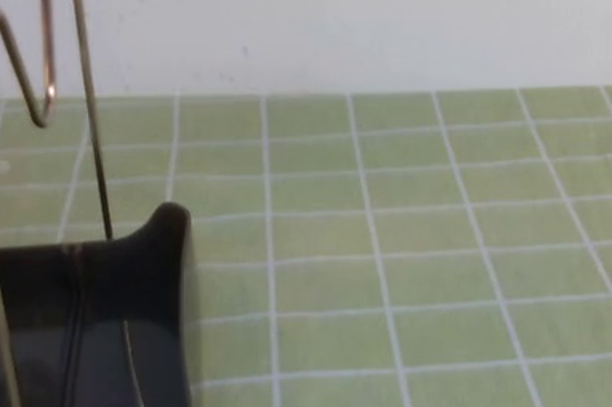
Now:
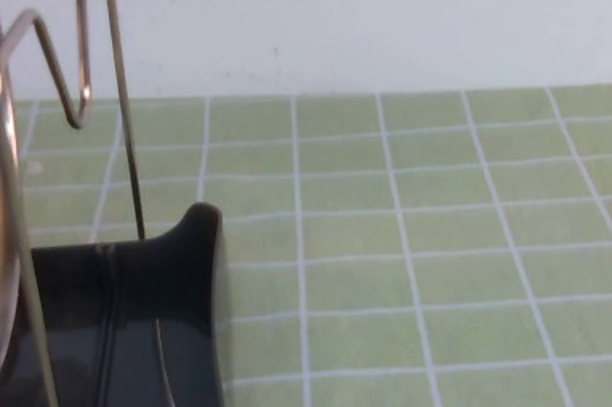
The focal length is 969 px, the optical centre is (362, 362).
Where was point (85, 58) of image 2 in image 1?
[50, 56]
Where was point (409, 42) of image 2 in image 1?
[379, 43]
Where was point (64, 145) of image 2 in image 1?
[32, 143]
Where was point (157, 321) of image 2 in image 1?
[125, 322]
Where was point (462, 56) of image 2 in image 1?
[432, 58]
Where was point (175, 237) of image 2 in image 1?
[142, 237]
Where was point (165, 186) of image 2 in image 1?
[134, 186]
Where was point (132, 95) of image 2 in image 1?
[99, 94]
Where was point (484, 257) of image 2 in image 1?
[454, 258]
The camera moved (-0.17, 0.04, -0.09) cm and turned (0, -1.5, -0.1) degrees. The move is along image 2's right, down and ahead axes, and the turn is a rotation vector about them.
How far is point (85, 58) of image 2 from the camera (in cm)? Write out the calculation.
Same point in image 1: (50, 56)
Lens distortion: small
Corrected for the turn = (50, 56) rotated by (0, 1.5, 0.1) degrees = (78, 58)
Shift in x = 78 − 85 = -7 px, too small to triangulate
Estimated depth ≈ 55.5 cm
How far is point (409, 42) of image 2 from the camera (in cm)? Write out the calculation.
Same point in image 1: (379, 43)
Lens distortion: small
Corrected for the turn = (379, 43) rotated by (0, 1.5, 0.1) degrees = (405, 43)
Shift in x = 405 − 409 = -4 px, too small to triangulate
Estimated depth ≈ 54.9 cm
